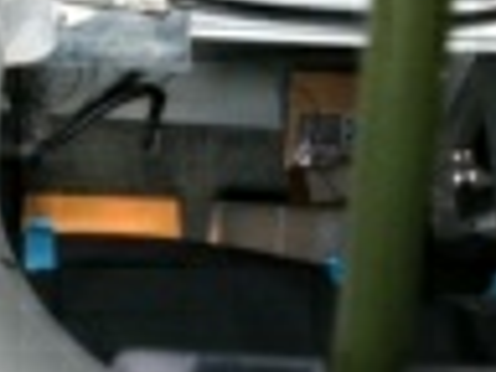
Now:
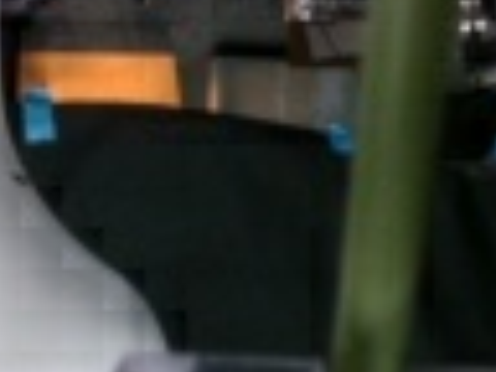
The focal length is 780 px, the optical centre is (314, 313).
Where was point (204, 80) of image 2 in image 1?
[205, 222]
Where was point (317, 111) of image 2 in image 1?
[315, 252]
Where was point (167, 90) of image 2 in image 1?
[170, 227]
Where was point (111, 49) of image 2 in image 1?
[117, 192]
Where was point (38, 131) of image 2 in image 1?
[39, 260]
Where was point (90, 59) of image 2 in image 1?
[96, 201]
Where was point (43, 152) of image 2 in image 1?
[41, 280]
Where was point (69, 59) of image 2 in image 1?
[76, 201]
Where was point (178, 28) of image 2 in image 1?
[183, 174]
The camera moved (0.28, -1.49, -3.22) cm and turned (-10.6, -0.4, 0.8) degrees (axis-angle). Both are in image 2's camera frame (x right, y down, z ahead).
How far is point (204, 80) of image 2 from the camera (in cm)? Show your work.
Match in image 1: (205, 222)
Lens distortion: small
Corrected for the turn = (205, 222) rotated by (10.6, 0.4, -0.8) degrees = (204, 72)
Parallax in y = 72 - 80 = -8 px, too small to triangulate
Estimated depth: about 218.4 cm
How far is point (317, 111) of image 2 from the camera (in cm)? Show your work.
Match in image 1: (315, 252)
Lens distortion: small
Corrected for the turn = (315, 252) rotated by (10.6, 0.4, -0.8) degrees = (319, 103)
Parallax in y = 103 - 111 = -8 px, too small to triangulate
Estimated depth: about 212.3 cm
